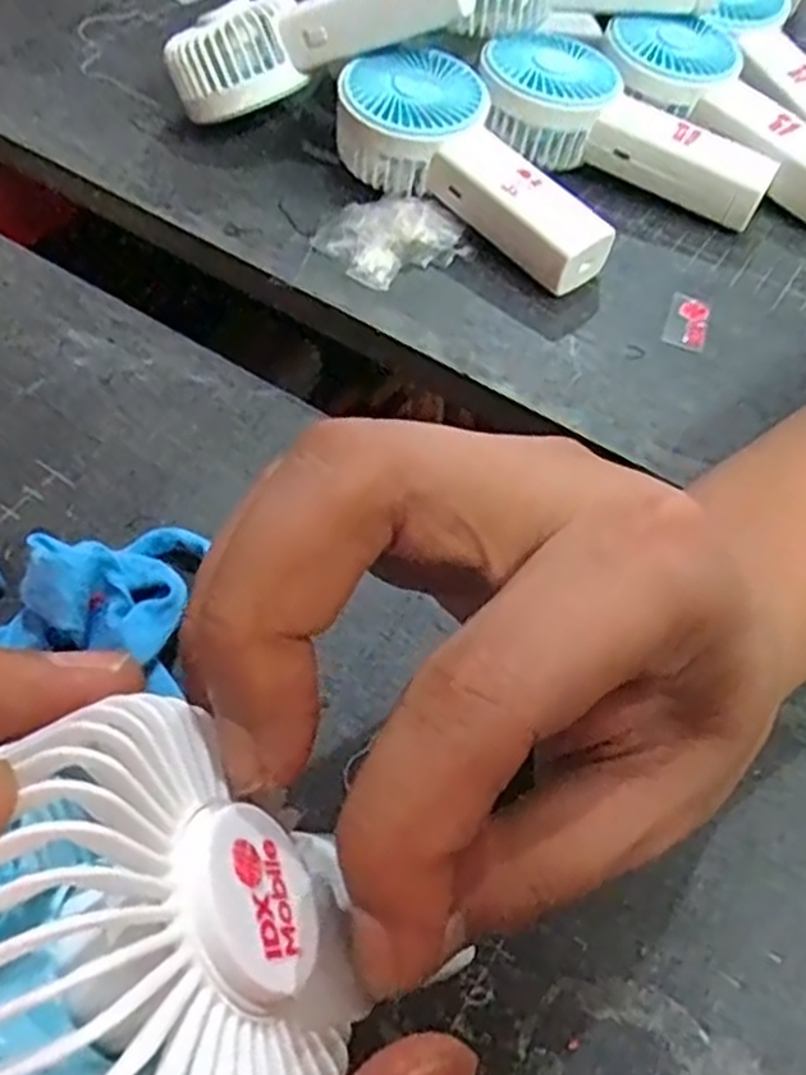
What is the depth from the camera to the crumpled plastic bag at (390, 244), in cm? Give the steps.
Edge pixels: (310, 240), (469, 251)
Physical span across the line of sight: about 6.7 cm
Span in the image = sqrt((469 - 310)^2 + (251 - 240)^2) = 159 px
Focal length: about 830 px
Depth = focal length * physical span / span in the image = 830 * 6.7 / 159 = 35.0 cm
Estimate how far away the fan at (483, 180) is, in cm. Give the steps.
Edge pixels: (339, 76), (614, 239)
Physical span across the line of sight: about 13.6 cm
Span in the image = sqrt((614 - 339)^2 + (239 - 76)^2) = 320 px
Depth = focal length * physical span / span in the image = 830 * 13.6 / 320 = 35.3 cm
